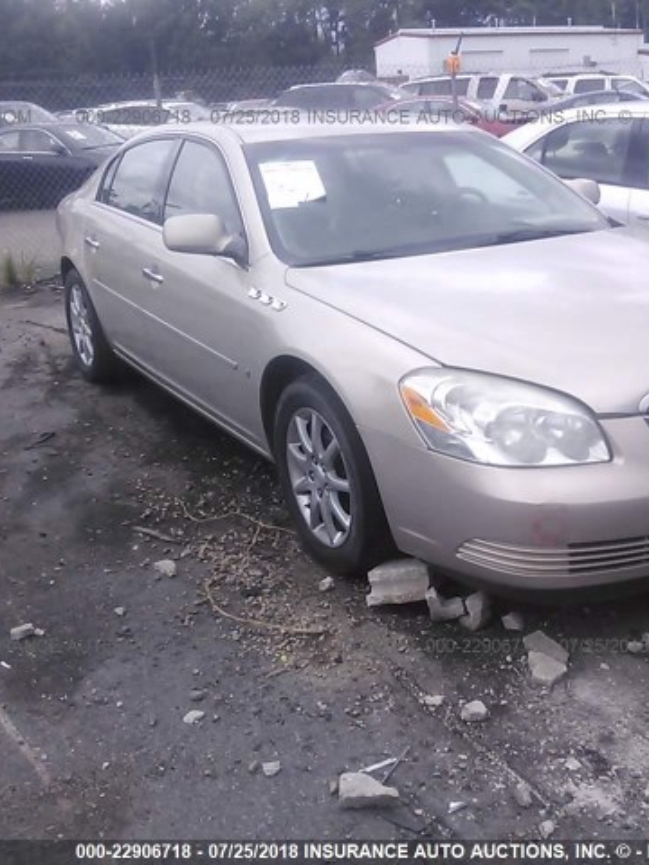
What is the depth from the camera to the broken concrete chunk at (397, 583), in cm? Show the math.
Edges: (368, 582), (430, 582)
Real size across the line of sight: about 21.5 cm
Size in pixels = 430 - 368 = 62 px
Focal length: about 1020 px
Depth = focal length * real size / size in pixels = 1020 * 21.5 / 62 = 353.7 cm
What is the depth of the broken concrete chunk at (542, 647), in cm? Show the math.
Edges: (522, 639), (568, 653)
Real size across the line of sight: about 15.5 cm
Size in pixels = sqrt((568 - 522)^2 + (653 - 639)^2) = 48 px
Depth = focal length * real size / size in pixels = 1020 * 15.5 / 48 = 329.4 cm
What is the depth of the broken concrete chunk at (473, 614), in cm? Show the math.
Edges: (475, 592), (475, 631)
Real size across the line of sight: about 12.9 cm
Size in pixels = 631 - 592 = 39 px
Depth = focal length * real size / size in pixels = 1020 * 12.9 / 39 = 337.4 cm
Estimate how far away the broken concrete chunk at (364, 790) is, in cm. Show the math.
Edges: (337, 792), (398, 792)
Real size across the line of sight: about 16.0 cm
Size in pixels = 398 - 337 = 61 px
Depth = focal length * real size / size in pixels = 1020 * 16.0 / 61 = 267.5 cm
